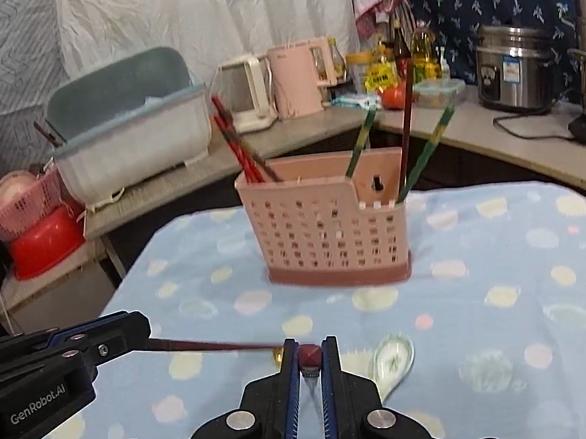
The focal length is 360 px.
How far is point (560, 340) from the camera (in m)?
0.289
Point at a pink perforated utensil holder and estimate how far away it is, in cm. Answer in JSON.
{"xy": [323, 227], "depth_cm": 39.7}
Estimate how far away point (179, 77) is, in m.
0.823
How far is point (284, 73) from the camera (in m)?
0.940
